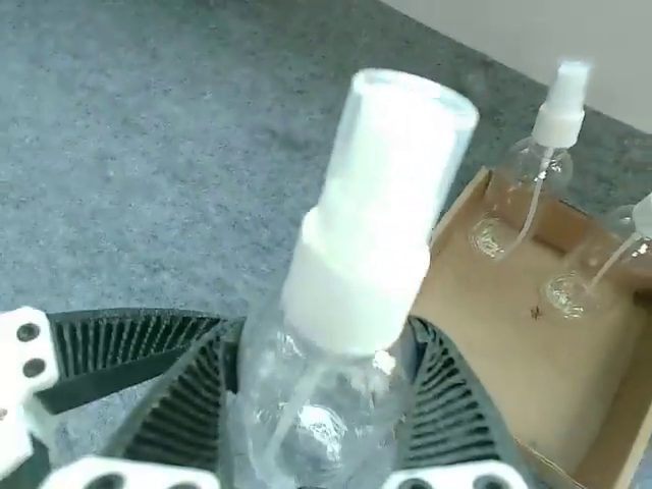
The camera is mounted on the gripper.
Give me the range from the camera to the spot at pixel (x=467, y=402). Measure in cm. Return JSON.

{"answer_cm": 9.2}

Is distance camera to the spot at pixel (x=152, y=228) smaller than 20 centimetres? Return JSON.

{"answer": false}

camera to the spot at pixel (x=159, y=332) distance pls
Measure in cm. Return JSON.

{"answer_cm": 14.5}

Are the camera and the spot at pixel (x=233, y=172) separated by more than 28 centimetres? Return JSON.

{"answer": true}

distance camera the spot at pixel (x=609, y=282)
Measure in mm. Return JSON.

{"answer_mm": 323}

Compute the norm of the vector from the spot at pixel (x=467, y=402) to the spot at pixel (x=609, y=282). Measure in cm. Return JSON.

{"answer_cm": 28.4}

